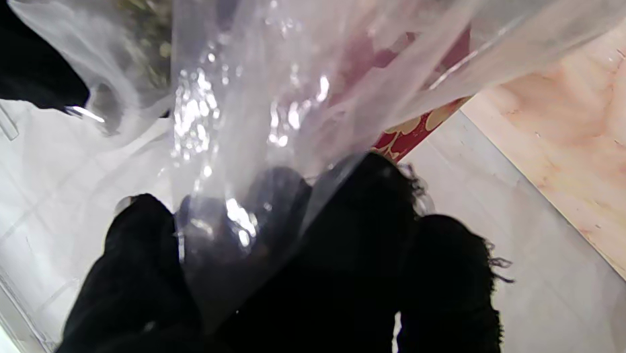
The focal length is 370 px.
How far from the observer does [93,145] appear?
1.589ft

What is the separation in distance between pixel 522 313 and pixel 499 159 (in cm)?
19.6

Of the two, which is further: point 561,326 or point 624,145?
point 561,326

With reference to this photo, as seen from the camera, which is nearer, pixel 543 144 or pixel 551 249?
pixel 543 144

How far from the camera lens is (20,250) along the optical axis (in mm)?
478

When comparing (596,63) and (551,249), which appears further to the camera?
(551,249)

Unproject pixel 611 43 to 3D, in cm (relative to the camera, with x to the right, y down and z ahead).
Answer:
(17.3, -7.7, 23.7)

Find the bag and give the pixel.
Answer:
(309, 60)

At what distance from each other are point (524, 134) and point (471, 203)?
0.377ft

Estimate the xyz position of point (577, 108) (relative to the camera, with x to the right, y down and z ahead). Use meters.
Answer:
(0.203, -0.053, 0.312)

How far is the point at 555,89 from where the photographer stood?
316 mm

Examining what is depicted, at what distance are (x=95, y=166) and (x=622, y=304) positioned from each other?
28.14 inches

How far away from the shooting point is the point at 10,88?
0.103 meters

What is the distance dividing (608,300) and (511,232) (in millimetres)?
147

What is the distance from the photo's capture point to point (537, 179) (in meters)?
0.479

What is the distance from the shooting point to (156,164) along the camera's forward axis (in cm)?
48.3

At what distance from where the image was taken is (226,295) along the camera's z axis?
9.5 cm

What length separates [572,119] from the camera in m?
0.331
